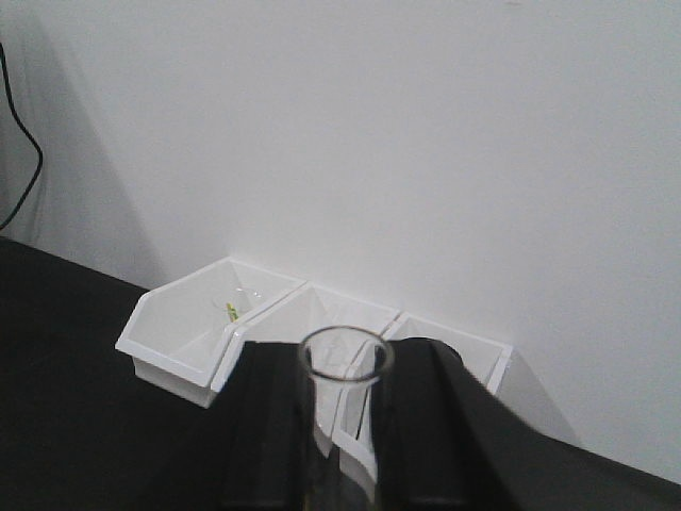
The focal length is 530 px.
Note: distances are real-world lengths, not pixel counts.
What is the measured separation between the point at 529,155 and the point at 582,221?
10.1cm

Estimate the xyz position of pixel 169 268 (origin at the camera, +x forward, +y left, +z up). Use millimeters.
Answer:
(967, 314, -49)

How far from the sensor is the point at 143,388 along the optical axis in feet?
2.373

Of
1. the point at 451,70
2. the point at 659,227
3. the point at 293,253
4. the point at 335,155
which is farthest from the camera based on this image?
the point at 293,253

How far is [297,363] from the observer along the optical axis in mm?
111

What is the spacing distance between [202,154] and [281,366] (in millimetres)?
798

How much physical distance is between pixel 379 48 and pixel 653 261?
421 millimetres

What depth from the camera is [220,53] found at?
0.799 m

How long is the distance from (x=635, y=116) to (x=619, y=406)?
0.353 m

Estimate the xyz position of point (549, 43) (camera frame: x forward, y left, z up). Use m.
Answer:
(0.601, -0.236, 0.226)

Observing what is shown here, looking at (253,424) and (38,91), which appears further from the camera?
(38,91)

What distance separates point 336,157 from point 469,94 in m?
0.204

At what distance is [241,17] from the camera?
768 millimetres

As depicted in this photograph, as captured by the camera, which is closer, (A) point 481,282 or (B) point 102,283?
(A) point 481,282

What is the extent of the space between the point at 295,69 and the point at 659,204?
0.493 metres

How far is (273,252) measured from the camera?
2.786 ft

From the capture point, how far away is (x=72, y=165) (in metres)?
1.011

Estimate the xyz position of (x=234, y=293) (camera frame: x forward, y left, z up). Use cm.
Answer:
(87.9, 17.8, -8.6)

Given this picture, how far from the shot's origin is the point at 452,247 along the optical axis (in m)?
0.711

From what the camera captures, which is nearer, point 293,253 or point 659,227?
point 659,227

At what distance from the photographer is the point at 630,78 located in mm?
575

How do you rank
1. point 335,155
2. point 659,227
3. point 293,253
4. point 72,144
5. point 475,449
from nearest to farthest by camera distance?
point 475,449
point 659,227
point 335,155
point 293,253
point 72,144

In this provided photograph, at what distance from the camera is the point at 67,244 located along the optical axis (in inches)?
42.45
